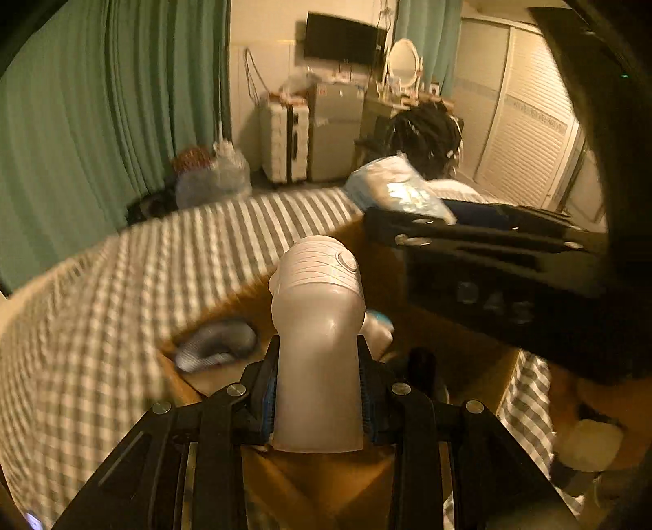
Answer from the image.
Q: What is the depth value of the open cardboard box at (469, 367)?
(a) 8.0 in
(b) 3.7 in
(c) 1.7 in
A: a
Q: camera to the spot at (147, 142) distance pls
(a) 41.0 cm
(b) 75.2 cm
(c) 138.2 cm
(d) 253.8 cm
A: c
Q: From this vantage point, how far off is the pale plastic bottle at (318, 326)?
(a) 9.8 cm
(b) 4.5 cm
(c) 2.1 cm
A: a
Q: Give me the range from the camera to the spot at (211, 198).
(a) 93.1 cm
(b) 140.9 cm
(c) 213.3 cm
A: b
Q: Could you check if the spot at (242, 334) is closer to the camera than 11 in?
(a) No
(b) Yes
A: b
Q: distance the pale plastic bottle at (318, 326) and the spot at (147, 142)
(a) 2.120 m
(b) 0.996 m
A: a
